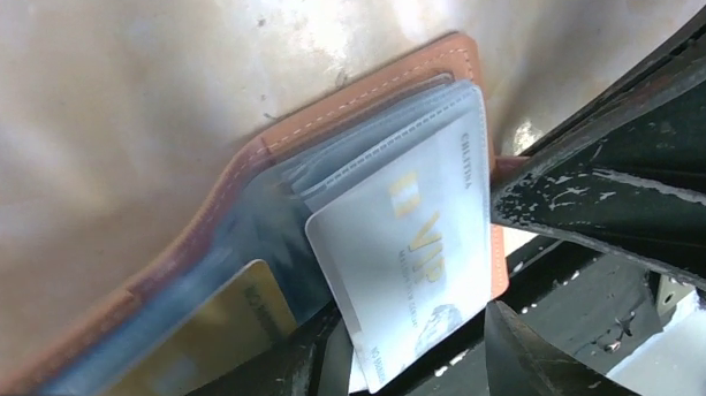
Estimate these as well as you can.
Is the yellow credit card at pixel <243, 321> to the gripper's left or to its right?
left
What is the Euclidean distance from the gripper fingertips to the pale credit card at pixel <399, 235>? [centimetres] A rough figure will do. Just the number.
3
